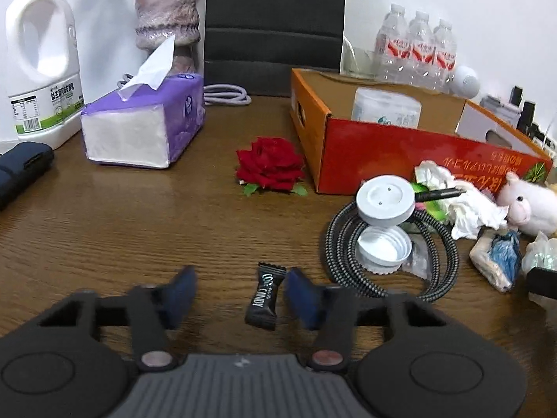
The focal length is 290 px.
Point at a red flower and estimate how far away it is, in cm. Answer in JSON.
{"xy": [271, 165], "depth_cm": 24.0}
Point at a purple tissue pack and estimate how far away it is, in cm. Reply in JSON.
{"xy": [147, 129], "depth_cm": 25.5}
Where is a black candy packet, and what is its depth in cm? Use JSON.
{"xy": [260, 315], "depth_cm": 14.6}
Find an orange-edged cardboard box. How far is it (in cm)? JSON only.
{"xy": [347, 152], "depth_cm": 21.7}
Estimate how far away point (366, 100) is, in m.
0.244
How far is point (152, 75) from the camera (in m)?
0.256
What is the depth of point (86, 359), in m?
0.053
